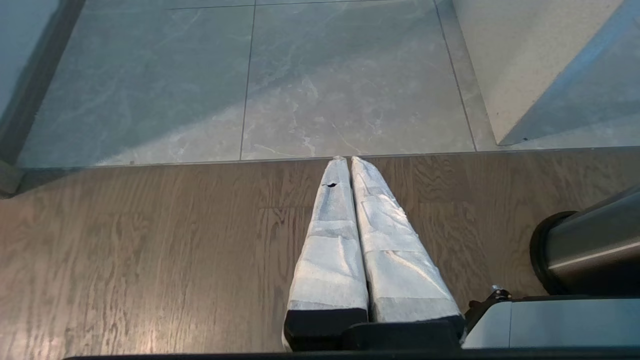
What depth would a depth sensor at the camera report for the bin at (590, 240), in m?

0.581

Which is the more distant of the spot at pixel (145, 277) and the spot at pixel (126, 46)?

spot at pixel (126, 46)

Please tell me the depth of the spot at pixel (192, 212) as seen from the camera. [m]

0.789

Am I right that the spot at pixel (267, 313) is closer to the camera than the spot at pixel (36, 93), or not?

yes

